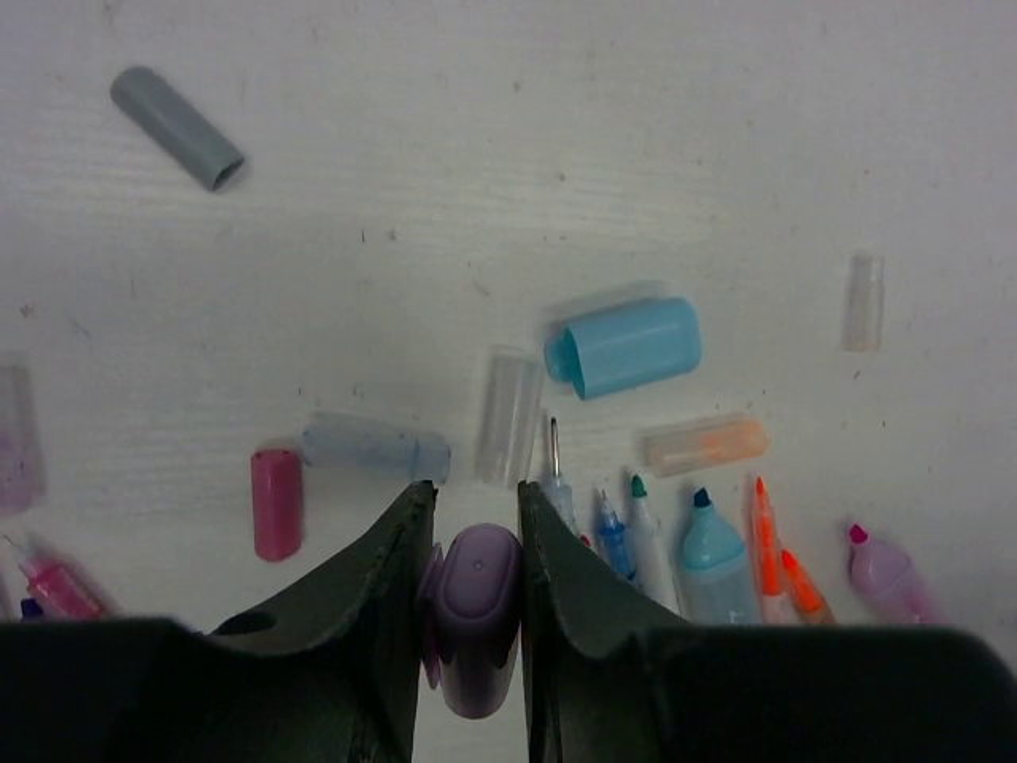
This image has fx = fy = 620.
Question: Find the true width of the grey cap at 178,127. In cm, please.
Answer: 1.3 centimeters

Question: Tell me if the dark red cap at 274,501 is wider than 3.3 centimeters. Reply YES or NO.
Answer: NO

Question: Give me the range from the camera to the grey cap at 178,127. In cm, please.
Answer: 15.1 centimeters

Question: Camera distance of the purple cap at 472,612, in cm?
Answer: 10.3 centimeters

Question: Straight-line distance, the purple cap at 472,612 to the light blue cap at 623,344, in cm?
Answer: 10.1 centimeters

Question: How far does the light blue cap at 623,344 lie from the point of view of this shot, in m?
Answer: 0.181 meters

